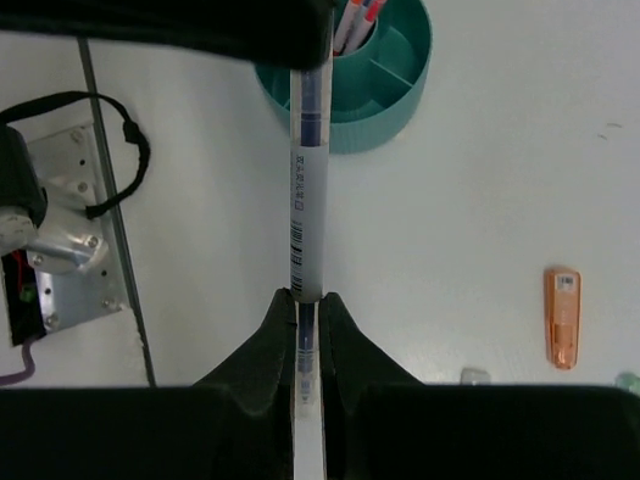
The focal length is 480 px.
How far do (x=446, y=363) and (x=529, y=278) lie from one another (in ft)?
0.346

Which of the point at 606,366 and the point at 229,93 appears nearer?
the point at 606,366

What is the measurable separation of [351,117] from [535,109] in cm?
17.8

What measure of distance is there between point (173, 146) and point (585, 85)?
40.7 cm

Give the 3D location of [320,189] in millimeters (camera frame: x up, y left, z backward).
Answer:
(14, 0, -129)

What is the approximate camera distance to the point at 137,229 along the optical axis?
477mm

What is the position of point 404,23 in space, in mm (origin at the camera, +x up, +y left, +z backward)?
(195, -76, -428)

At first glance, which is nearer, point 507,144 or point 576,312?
point 576,312

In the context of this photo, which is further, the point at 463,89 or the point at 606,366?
the point at 463,89

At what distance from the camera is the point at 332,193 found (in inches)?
18.09

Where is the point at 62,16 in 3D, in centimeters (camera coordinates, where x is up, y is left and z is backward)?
(4.1, 4.7, -8.6)

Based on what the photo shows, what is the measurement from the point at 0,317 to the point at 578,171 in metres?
0.574

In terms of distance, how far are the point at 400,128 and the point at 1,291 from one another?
426 millimetres

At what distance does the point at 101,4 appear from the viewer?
0.279ft

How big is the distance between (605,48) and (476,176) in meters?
0.179

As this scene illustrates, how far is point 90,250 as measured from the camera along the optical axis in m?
0.458

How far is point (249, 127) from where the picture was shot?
0.482 meters

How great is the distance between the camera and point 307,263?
0.447 ft

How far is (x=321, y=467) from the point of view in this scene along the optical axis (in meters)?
0.418

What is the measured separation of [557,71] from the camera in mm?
455

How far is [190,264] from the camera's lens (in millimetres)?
464

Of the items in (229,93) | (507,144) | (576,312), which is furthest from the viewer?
(229,93)

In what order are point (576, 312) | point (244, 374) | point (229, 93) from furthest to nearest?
point (229, 93)
point (576, 312)
point (244, 374)
